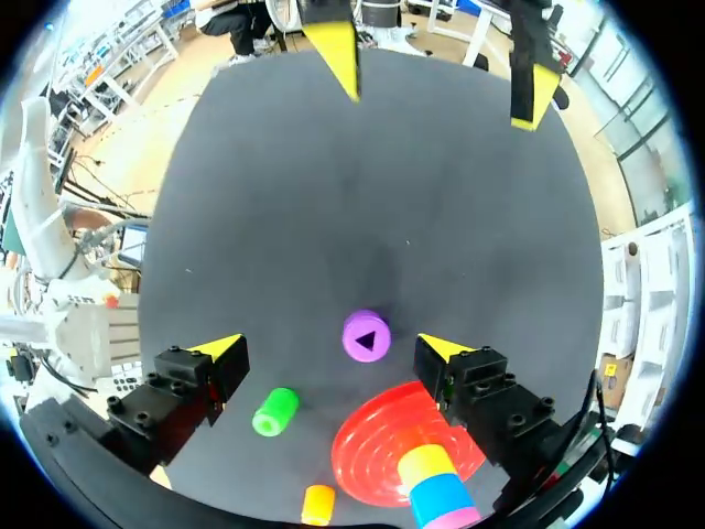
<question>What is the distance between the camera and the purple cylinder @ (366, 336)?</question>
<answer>14.5 centimetres</answer>
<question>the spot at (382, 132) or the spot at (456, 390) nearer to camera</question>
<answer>The spot at (456, 390)</answer>
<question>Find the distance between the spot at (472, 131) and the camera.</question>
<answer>21.7 centimetres</answer>
